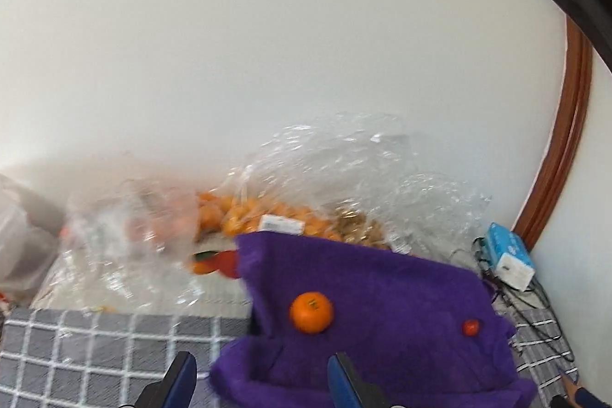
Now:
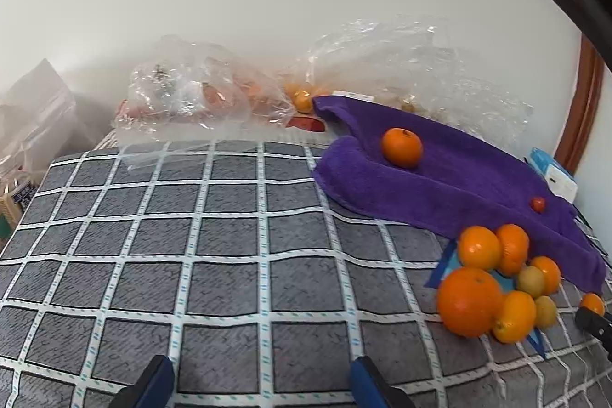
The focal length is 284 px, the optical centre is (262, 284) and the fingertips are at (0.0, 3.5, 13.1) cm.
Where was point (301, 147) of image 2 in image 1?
[210, 322]
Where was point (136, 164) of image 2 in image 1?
[73, 342]
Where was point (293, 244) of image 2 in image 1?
out of view
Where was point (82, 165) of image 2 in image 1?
[31, 331]
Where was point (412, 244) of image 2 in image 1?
out of view
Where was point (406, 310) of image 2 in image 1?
out of view
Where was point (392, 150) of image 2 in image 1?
[300, 321]
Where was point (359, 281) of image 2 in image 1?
out of view
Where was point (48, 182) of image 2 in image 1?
[7, 341]
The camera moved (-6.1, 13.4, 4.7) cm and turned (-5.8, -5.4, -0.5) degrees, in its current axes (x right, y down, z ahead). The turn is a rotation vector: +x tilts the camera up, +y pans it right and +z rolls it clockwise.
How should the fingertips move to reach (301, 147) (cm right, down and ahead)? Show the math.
In image 1: (210, 322)
Lens distortion: too large to triangulate
Estimated depth ~ 23.9 cm
Right of the camera ~ 3.6 cm
Down from the camera ~ -12.7 cm
Offset = (right, down, depth) - fingertips = (3.6, -12.7, 23.9) - (0.0, 3.5, 13.1) = (3.6, -16.2, 10.8) cm
Between the fingers? no
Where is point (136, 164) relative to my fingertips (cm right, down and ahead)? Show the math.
In image 1: (73, 342)
Lens distortion: too large to triangulate
Estimated depth ~ 20.7 cm
Right of the camera ~ -10.7 cm
Down from the camera ~ -10.2 cm
Offset = (right, down, depth) - fingertips = (-10.7, -10.2, 20.7) - (0.0, 3.5, 13.1) = (-10.7, -13.7, 7.6) cm
Between the fingers? no
